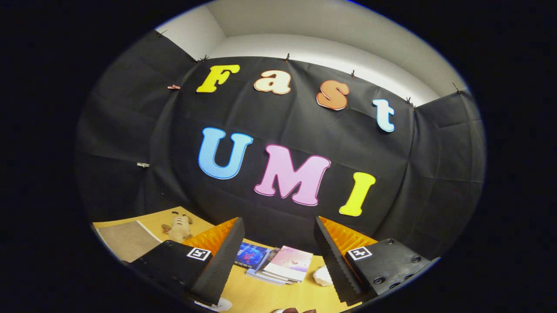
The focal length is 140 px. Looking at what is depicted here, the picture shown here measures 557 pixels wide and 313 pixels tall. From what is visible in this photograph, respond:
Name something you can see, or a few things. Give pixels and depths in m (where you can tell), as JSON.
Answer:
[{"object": "plush toy", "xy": [179, 227], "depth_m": 0.495}, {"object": "grey mat", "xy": [126, 238]}, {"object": "yellow wooden tabletop", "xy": [261, 295]}]

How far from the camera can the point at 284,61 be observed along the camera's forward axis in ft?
2.572

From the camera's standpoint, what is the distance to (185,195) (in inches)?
33.74

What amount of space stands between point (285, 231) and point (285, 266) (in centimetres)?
34.7

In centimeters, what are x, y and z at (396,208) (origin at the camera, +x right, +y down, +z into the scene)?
(74.4, 34.7, 67.0)

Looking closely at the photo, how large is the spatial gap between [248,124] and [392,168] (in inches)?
37.27

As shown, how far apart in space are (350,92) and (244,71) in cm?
75.5

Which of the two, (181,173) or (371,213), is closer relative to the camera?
(371,213)

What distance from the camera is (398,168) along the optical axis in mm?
701

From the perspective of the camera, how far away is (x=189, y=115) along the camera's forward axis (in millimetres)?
844

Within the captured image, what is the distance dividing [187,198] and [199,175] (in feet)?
0.854

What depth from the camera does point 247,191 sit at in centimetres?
78.8

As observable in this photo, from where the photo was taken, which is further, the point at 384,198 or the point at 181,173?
the point at 181,173

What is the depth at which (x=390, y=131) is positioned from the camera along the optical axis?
0.708 meters

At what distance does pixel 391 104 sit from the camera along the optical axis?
0.705m

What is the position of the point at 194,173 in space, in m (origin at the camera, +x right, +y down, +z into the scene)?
(-0.599, 0.090, 0.833)

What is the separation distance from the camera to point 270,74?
0.795 m
